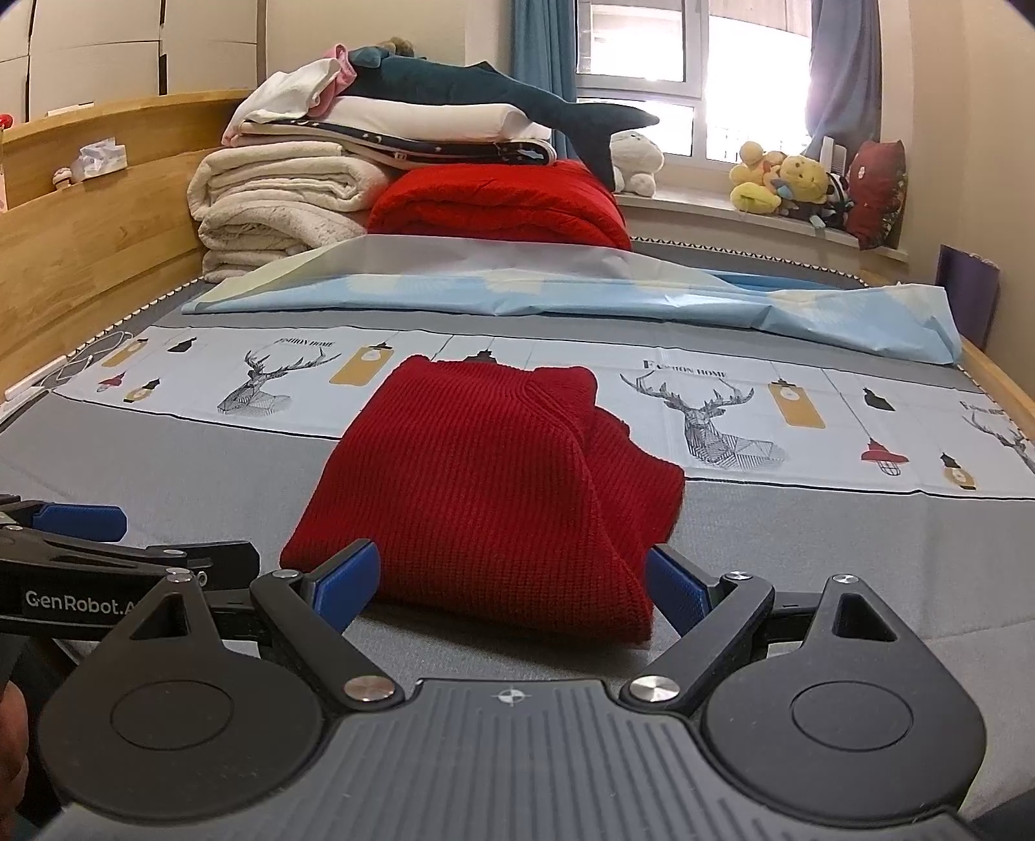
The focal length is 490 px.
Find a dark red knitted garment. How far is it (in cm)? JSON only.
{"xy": [504, 501], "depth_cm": 32.0}
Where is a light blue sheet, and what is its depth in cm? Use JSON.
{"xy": [368, 273], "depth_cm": 96.0}
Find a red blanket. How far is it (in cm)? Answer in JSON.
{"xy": [558, 202], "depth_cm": 87.8}
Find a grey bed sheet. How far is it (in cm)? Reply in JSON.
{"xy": [130, 462], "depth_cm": 47.1}
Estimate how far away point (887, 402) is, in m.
0.574
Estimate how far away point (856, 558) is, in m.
0.344
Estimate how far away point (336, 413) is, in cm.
56.2
